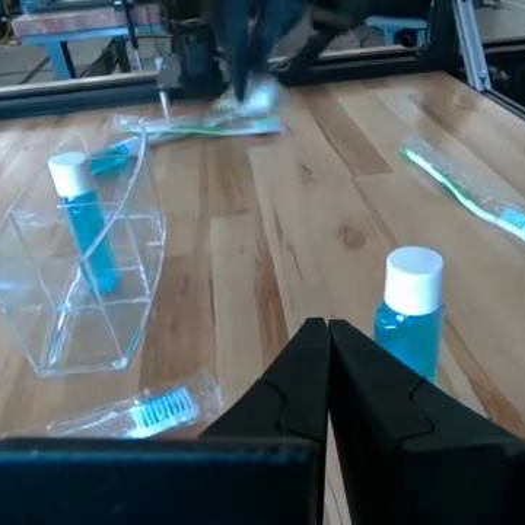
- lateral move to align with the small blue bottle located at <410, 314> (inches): right by 1.8
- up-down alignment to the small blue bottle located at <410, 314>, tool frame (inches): down by 1.3
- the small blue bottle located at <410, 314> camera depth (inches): 8.0
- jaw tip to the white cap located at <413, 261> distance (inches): 4.2
